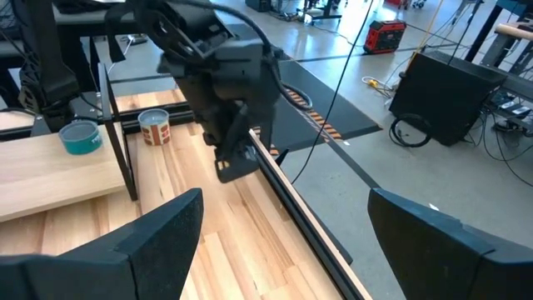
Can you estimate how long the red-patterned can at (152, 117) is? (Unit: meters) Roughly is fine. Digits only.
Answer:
0.08
